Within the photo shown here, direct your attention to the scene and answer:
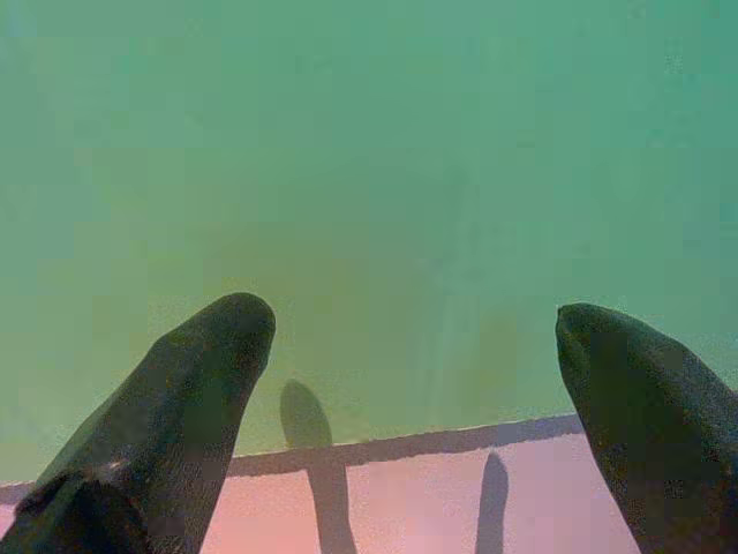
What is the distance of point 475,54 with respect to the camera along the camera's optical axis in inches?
4.40

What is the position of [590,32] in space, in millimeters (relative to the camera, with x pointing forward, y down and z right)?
(113, -58, 52)

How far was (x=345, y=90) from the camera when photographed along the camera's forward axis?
0.364 feet

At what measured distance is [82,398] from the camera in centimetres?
13.7

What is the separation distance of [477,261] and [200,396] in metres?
0.089

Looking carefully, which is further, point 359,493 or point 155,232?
point 359,493

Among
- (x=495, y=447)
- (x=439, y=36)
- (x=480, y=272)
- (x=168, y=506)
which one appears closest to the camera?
(x=168, y=506)

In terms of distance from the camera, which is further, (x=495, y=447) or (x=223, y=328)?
(x=495, y=447)

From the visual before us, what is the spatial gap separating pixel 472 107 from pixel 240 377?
83 millimetres

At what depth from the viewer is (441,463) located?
0.211 m

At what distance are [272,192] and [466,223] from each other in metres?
0.052

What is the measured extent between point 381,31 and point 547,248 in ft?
0.238

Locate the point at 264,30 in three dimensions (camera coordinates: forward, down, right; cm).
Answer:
(10.3, -5.4, -2.4)

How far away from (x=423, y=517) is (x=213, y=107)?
21.8 cm

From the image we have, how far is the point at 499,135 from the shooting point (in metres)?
0.120

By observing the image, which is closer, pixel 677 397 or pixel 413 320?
pixel 677 397

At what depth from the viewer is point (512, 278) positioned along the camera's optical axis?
138 millimetres

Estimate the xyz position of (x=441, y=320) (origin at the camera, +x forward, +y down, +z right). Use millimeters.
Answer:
(143, 13, 21)

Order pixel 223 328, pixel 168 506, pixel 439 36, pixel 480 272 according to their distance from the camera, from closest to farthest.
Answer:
1. pixel 168 506
2. pixel 223 328
3. pixel 439 36
4. pixel 480 272

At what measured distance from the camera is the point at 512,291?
0.140 metres

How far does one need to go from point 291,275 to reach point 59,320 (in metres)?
0.063

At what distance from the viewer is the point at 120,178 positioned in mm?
112

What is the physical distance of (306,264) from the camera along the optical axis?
0.420ft
